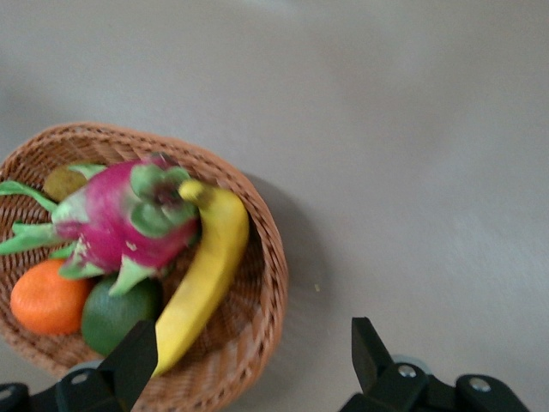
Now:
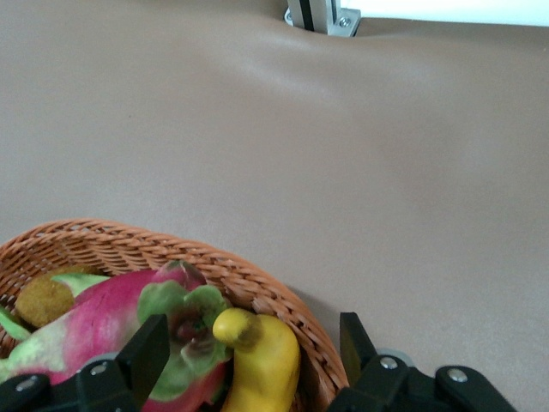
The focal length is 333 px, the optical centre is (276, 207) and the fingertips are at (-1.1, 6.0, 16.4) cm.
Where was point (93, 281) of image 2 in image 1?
[99, 170]
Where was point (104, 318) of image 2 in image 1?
[109, 190]
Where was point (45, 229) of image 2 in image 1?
[55, 131]
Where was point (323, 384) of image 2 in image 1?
[260, 232]
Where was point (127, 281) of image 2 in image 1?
[122, 167]
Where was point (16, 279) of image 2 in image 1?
[39, 171]
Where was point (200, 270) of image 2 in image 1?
[176, 160]
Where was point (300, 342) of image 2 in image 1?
[246, 207]
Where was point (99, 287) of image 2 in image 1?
[103, 173]
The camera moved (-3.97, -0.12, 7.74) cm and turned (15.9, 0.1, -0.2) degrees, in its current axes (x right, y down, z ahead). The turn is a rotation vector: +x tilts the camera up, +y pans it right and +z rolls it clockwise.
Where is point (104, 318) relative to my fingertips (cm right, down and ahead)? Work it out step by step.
Match in image 1: (109, 190)
Lens distortion: small
Without the rotation = (109, 190) rotated by (-15.9, -0.1, 0.2) degrees = (104, 283)
Shift in y = 283 - 318 = -35 px
Pixels from centre = 283 - 207 = 76 px
Depth = (focal length * move down - pixels from centre * move ahead) / shift = (333 * (-0.12) - 76 * 7.74) / (-35) = (-39.96 - 588.24) / (-35) = -628.2 / (-35) = 17.9 cm
Right of the camera ~ -9.4 cm
Down from the camera ~ 6.1 cm
From the fingertips = (right, down, depth) - fingertips = (-9.4, 6.1, 17.9) - (-1.1, 6.0, 16.4) = (-8.3, 0.1, 1.5) cm
Between the fingers? no
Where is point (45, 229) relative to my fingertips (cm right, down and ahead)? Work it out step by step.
Match in image 1: (55, 131)
Lens distortion: small, but the point shifts too little to triangulate reliably
Estimated depth ~ 26.8 cm
Right of the camera ~ -18.8 cm
Down from the camera ~ 1.8 cm
From the fingertips = (right, down, depth) - fingertips = (-18.8, 1.8, 26.8) - (-1.1, 6.0, 16.4) = (-17.7, -4.2, 10.4) cm
Between the fingers? no
